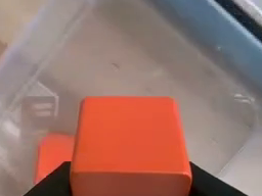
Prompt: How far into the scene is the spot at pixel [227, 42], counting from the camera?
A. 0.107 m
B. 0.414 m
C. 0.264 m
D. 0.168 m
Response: D. 0.168 m

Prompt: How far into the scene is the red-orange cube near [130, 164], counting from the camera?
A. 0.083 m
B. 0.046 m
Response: A. 0.083 m

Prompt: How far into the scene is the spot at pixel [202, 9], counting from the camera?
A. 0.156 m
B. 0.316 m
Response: A. 0.156 m

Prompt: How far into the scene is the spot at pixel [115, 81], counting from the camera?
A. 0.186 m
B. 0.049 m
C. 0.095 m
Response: A. 0.186 m

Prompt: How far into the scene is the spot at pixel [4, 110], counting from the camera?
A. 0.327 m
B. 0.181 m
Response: B. 0.181 m

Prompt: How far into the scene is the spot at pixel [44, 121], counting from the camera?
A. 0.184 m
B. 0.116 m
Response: A. 0.184 m

